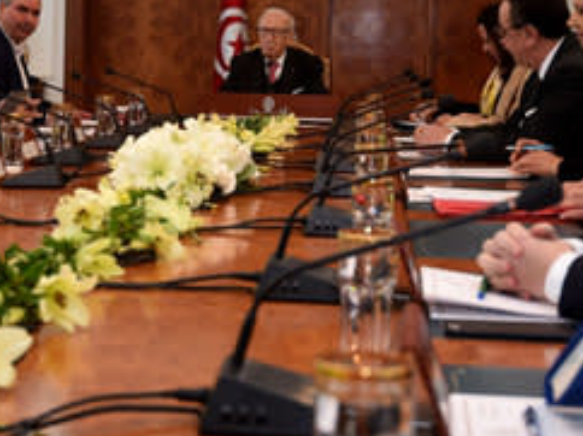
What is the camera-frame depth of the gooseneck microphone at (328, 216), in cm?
167.4
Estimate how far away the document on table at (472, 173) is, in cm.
359.9
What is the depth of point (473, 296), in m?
1.67
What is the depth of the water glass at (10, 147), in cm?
341.2
